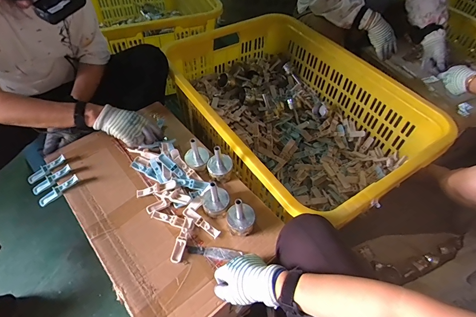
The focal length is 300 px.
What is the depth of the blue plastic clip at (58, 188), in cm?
66.8
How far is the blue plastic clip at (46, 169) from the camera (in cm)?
70.0
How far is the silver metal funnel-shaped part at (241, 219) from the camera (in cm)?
60.6
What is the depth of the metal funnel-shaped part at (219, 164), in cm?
68.0
